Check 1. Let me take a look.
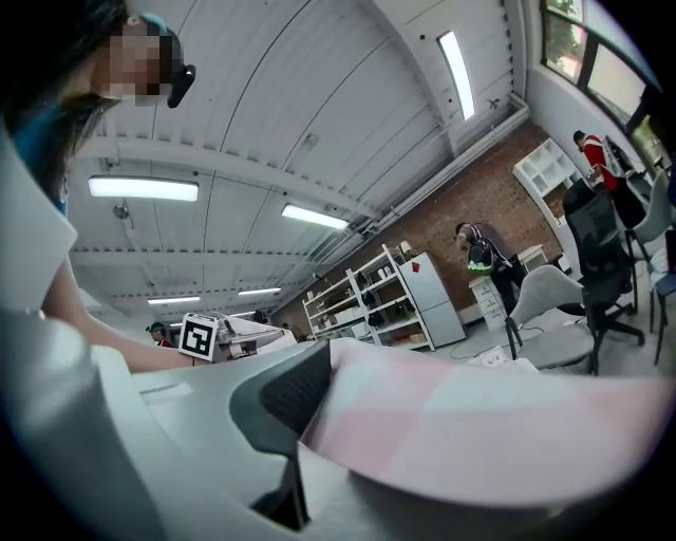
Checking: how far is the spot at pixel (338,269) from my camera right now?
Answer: 429 cm
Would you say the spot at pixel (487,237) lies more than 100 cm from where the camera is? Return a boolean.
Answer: true
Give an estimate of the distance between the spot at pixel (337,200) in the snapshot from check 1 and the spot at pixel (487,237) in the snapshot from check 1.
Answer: 209 cm
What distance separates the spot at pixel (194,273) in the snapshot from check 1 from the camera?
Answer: 270 cm
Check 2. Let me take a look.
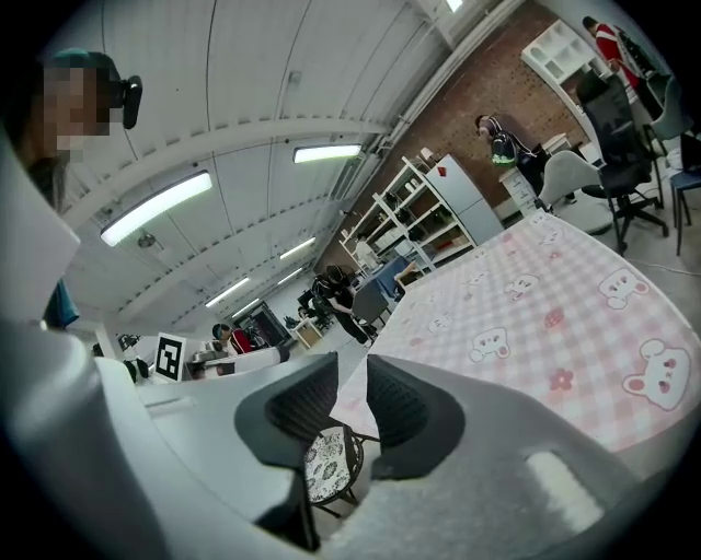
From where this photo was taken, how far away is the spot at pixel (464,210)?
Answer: 219 cm
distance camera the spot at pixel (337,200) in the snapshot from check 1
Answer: 236 cm
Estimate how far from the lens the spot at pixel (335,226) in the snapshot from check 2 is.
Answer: 512 cm
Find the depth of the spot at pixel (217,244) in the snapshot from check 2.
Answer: 239 cm
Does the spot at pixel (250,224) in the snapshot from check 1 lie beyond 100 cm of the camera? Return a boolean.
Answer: true
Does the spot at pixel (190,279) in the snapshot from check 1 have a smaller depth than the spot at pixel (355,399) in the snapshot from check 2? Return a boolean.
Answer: false
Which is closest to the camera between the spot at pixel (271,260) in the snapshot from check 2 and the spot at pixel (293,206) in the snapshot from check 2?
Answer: the spot at pixel (293,206) in the snapshot from check 2
